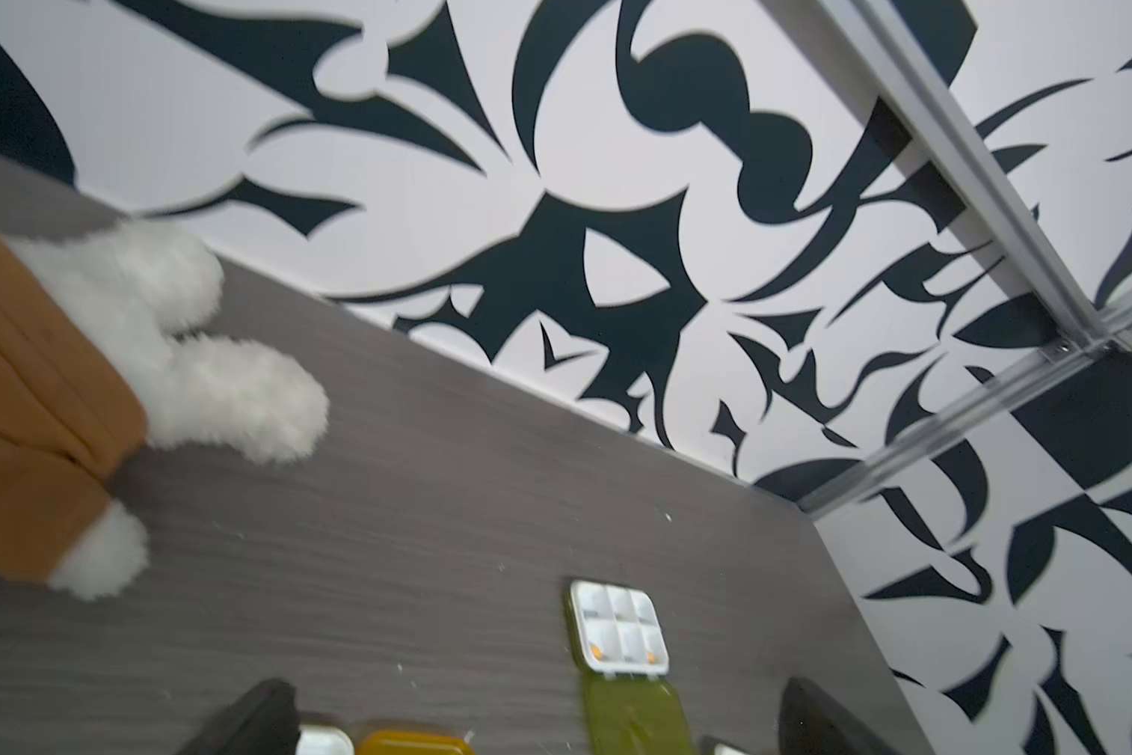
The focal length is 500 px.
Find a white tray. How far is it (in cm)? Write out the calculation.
Location: (617, 625)
Endpoints: (620, 587), (620, 673)
Apparent size = 673 - 587 = 86 px
True size ~ 6.9 cm
Depth = focal length * true size / apparent size = 500 * 6.9 / 86 = 40.1 cm
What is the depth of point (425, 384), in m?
0.497
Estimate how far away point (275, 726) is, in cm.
9.1
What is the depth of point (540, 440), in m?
0.556
